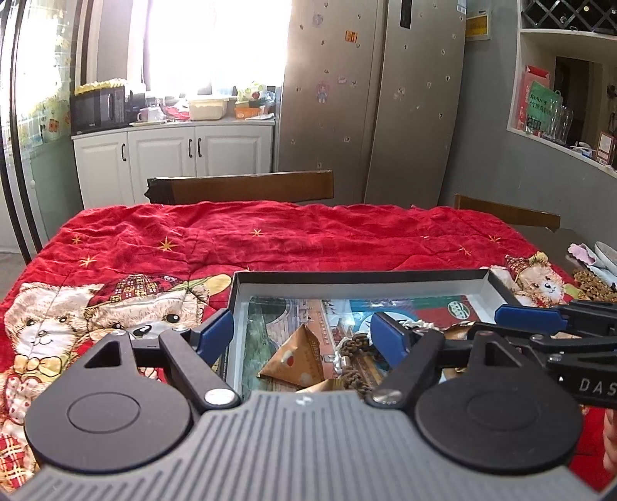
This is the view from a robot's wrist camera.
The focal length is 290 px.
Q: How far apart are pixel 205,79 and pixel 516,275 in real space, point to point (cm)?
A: They're about 206.1 centimeters apart.
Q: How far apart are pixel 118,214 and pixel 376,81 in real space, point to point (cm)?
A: They're about 119.3 centimeters apart.
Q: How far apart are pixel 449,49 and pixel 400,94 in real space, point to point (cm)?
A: They're about 40.4 centimeters apart.
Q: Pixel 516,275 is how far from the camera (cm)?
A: Roughly 37.4 centimeters.
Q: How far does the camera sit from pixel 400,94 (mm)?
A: 1174 millimeters, roughly.
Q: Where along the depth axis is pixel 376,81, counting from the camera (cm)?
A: 113.6 centimeters or so.
